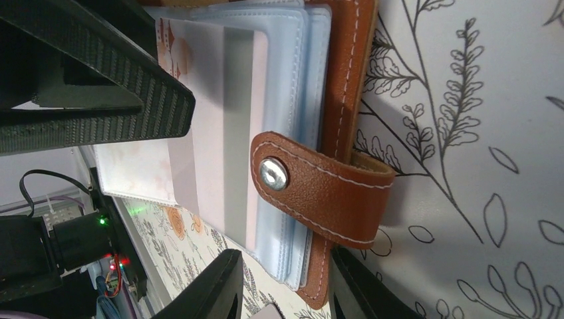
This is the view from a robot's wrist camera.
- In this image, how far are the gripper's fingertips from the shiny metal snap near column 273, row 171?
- Roughly 3.7 cm
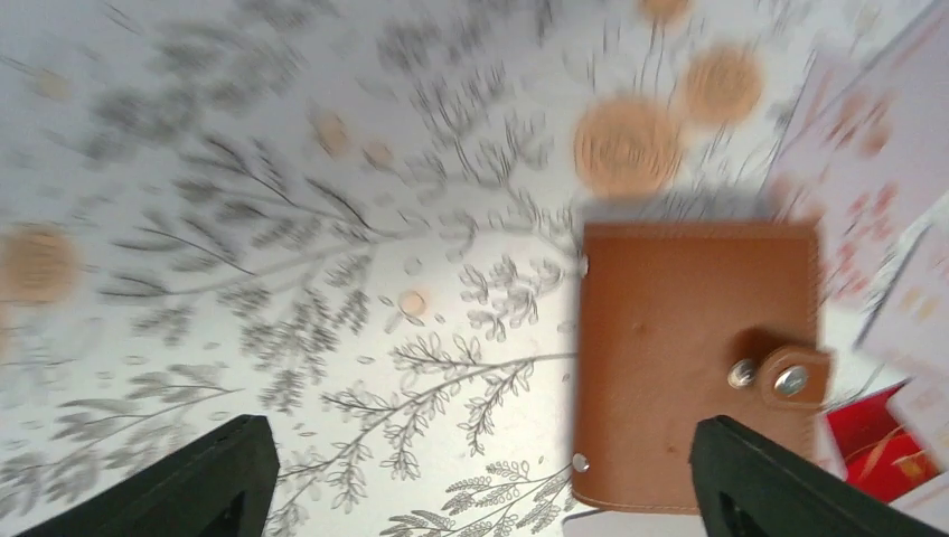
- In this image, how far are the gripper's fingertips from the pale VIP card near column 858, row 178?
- Roughly 17.5 cm
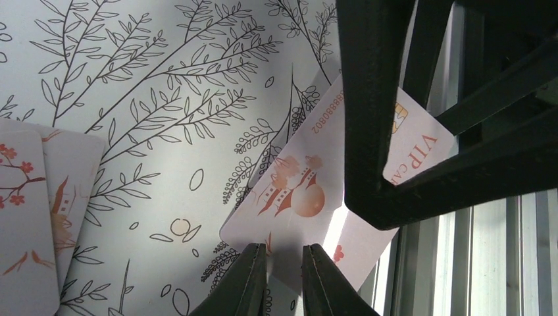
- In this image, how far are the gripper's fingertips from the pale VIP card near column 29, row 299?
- Roughly 7.3 cm
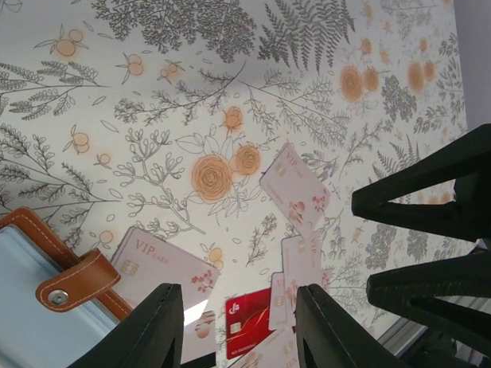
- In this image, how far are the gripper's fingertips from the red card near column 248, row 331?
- Roughly 24.5 cm
